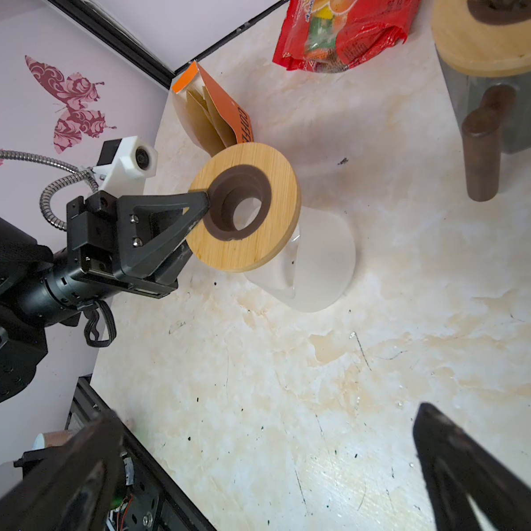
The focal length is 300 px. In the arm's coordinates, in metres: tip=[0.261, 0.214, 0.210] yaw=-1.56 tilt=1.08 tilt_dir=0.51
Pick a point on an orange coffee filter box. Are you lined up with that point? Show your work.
Orange coffee filter box: at (214, 120)
Where the gripper would land, going straight down: (433, 402)
Gap right in the picture ≈ -0.182 m
Gap up in the picture ≈ 0.331 m
Picture right, in the arm's axes = (cos(yaw), sin(yaw)) = (cos(-1.56), sin(-1.56)) = (0.011, -1.000)
Picture up, in the arm's axes = (-sin(yaw), cos(yaw)) = (1.000, 0.011)
Move = gap right * picture right + gap up * picture up = -0.182 * (0.011, -1.000) + 0.331 * (1.000, 0.011) = (0.329, 0.186) m
Goal = tip + move = (0.261, 0.214) + (0.329, 0.186) = (0.590, 0.400) m
Distance to move = sqrt(0.329^2 + 0.186^2) = 0.378 m
Lined up (within 0.02 m)? 0.378 >= 0.02, so no
